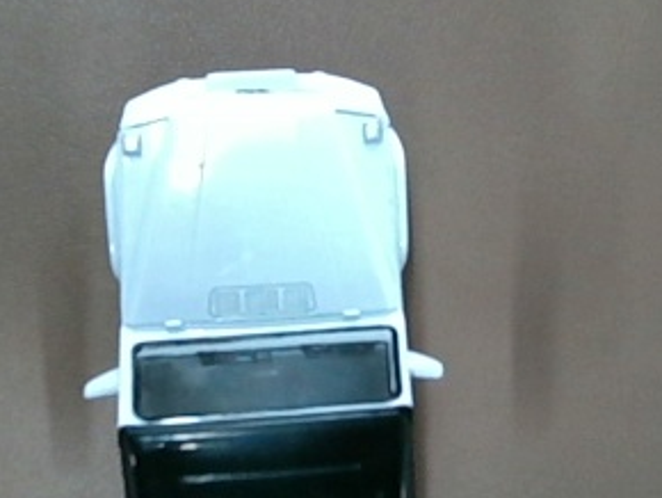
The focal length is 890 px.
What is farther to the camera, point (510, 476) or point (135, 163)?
point (510, 476)

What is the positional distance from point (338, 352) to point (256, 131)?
0.124ft

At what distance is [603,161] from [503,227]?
0.95 inches

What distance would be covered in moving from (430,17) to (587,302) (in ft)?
0.22

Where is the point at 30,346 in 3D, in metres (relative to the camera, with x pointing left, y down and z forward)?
(0.059, 0.019, 0.175)

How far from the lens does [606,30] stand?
173 mm

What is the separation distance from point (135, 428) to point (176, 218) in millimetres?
34

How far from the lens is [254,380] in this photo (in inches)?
5.29

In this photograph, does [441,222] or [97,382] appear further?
[441,222]

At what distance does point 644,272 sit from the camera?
181mm

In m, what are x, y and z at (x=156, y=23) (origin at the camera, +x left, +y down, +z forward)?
(0.033, -0.043, 0.168)

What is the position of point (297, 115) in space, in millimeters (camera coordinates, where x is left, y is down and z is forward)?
(5, -22, 144)

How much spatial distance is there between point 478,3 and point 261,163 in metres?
0.06

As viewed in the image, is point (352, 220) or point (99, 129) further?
point (99, 129)

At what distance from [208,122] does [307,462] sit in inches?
2.18

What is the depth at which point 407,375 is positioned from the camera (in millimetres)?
137

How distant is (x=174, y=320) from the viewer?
14.3 cm

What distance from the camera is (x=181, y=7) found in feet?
0.55

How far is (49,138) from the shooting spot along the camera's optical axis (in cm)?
16.9

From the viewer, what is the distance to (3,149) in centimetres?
16.9

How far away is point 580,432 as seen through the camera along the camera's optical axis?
18.5 cm
